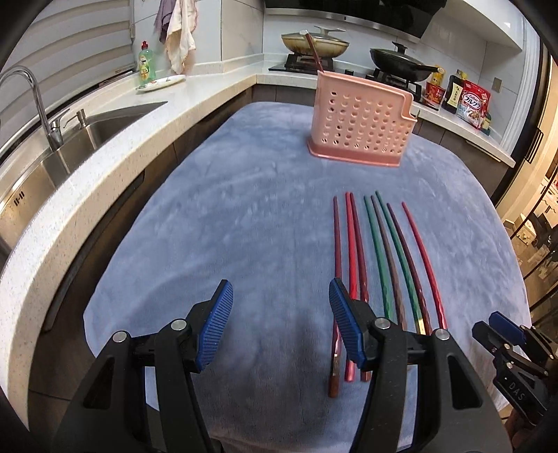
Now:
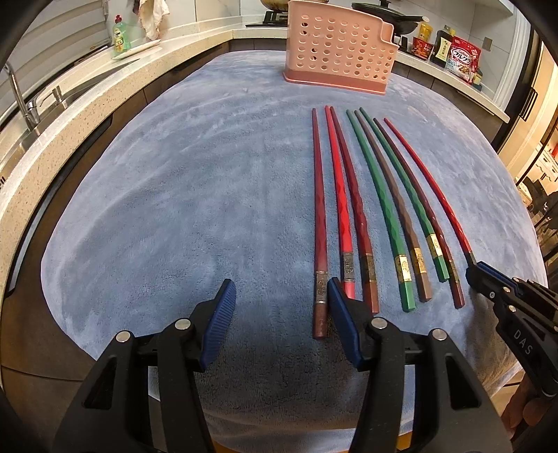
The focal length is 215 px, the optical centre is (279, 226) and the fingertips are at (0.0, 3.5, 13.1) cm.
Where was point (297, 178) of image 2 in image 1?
[321, 277]
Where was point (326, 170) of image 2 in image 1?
[344, 266]
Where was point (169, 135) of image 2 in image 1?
[207, 214]
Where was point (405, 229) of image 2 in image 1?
[399, 318]
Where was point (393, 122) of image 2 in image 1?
[404, 205]
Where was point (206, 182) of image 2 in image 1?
[248, 276]
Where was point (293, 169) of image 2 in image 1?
[318, 268]
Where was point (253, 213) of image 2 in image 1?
[287, 307]
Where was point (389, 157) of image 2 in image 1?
[396, 248]
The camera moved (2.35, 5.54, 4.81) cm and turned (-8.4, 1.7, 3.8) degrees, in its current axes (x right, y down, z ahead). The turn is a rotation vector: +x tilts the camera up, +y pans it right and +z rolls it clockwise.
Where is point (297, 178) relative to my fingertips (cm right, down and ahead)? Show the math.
Match in image 1: (321, 277)
Lens distortion: small
Without the rotation = (321, 277) rotated by (8.4, -1.7, -3.8) degrees = (316, 242)
Shift in y = 242 - 178 = 64 px
Pixels from centre = 242 - 226 = 16 px
Depth = (focal length * move down - pixels from centre * move ahead) / shift = (215 * 5.54 - 16 * 4.81) / 64 = (1191.1 - 76.96) / 64 = 1114.14 / 64 = 17.4 cm
Right of the camera = (x - centre x) * depth / focal length = (297 - 279) * 17.4 / 215 = 1.5 cm
Down from the camera = (y - centre y) * depth / focal length = (178 - 226) * 17.4 / 215 = -3.9 cm
From the fingertips = (right, down, depth) - fingertips = (1.5, -3.9, 17.4) - (0.0, 3.5, 13.1) = (1.5, -7.4, 4.3) cm
Between the fingers? no
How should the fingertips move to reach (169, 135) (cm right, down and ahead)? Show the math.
Match in image 1: (207, 214)
Lens distortion: too large to triangulate
Estimated depth ~ 19.7 cm
Right of the camera ~ -12.1 cm
Down from the camera ~ -10.0 cm
From the fingertips = (right, down, depth) - fingertips = (-12.1, -10.0, 19.7) - (0.0, 3.5, 13.1) = (-12.1, -13.5, 6.6) cm
Between the fingers? no
